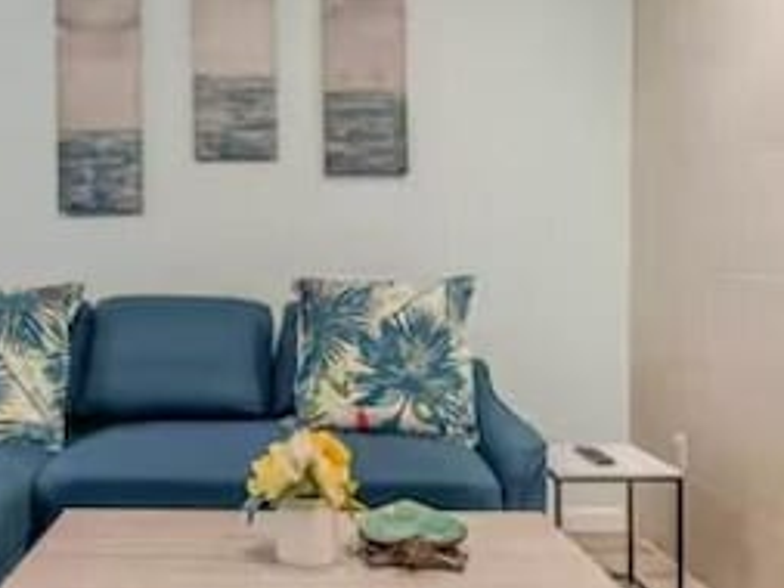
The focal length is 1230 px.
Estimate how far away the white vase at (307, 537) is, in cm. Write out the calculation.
Opposite edges: (270, 533), (343, 533)
True span ≈ 13.7 cm
Span in the image = 343 - 270 = 73 px
Depth = focal length × true span / span in the image = 1230 × 13.7 / 73 = 230.8 cm
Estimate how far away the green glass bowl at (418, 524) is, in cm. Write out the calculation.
Opposite edges: (356, 521), (464, 521)
True span ≈ 20.9 cm
Span in the image = 464 - 356 = 108 px
Depth = focal length × true span / span in the image = 1230 × 20.9 / 108 = 238.0 cm
